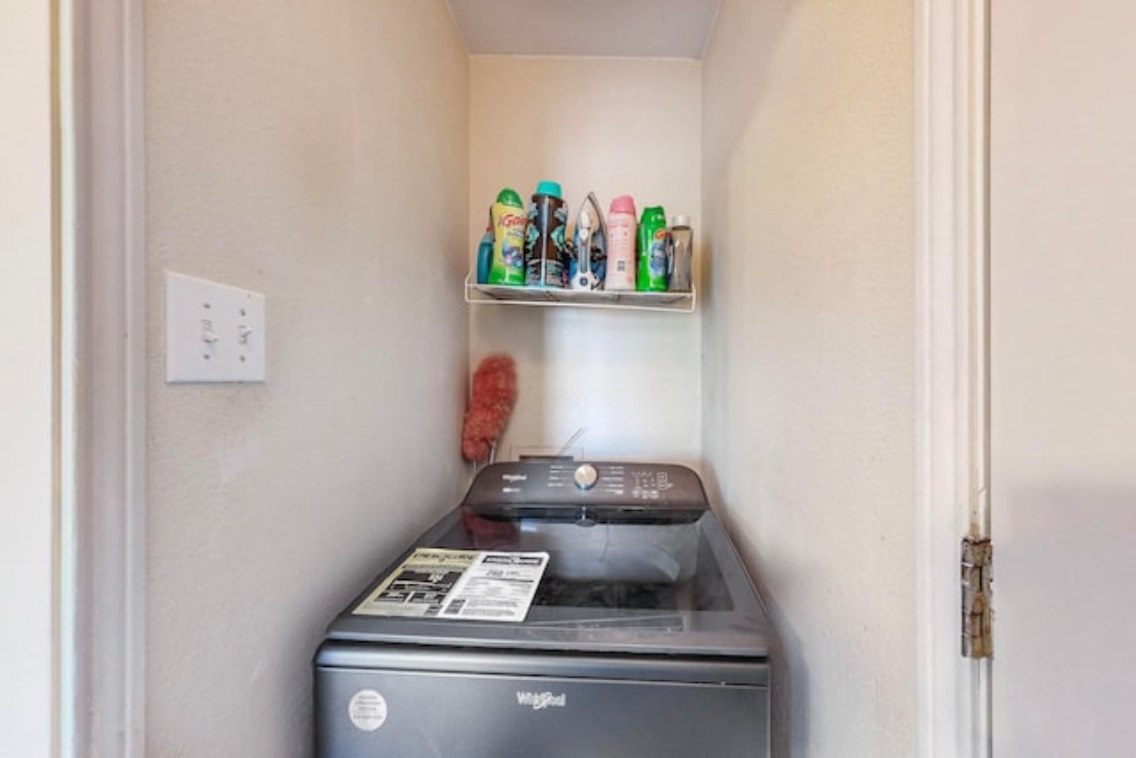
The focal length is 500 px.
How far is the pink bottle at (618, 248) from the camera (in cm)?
139.6
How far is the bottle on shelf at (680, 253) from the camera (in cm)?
143.9
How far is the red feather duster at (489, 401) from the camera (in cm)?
160.5
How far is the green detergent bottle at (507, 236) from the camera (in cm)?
137.8
